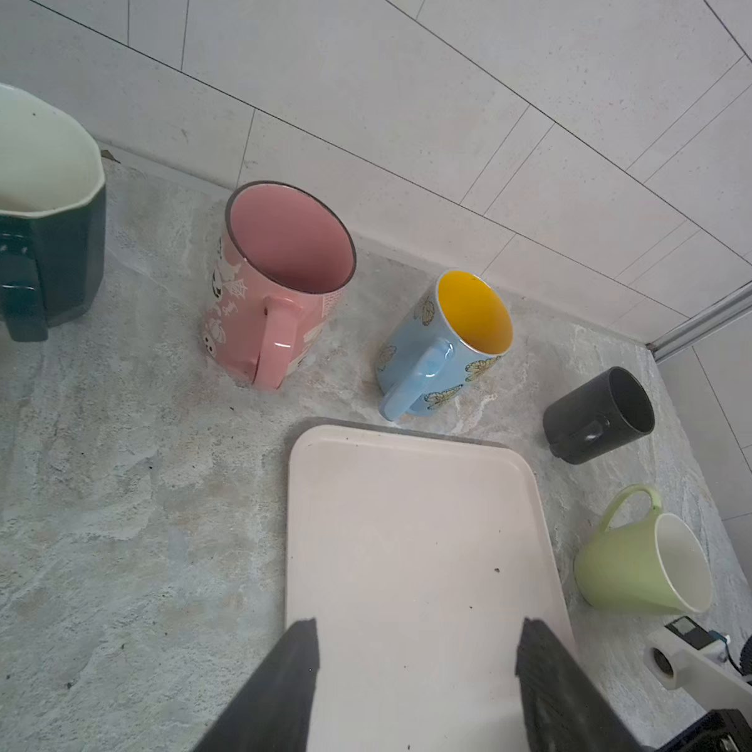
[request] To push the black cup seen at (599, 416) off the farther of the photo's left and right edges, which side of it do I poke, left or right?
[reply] right
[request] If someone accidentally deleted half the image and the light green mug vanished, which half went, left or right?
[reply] right
